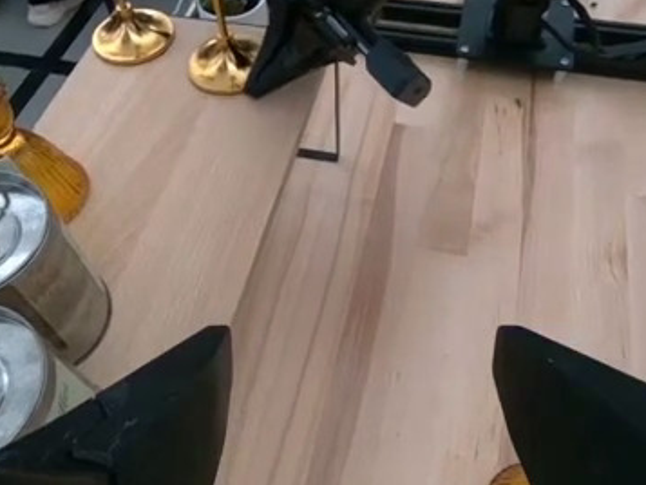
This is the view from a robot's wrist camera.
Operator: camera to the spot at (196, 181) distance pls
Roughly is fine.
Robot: About 40 centimetres
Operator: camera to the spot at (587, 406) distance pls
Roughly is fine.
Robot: About 8 centimetres
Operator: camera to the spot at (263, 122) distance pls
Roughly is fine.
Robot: About 43 centimetres
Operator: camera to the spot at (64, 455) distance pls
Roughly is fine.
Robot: About 6 centimetres
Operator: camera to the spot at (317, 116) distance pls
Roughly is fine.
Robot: About 64 centimetres
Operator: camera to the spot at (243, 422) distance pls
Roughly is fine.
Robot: About 45 centimetres
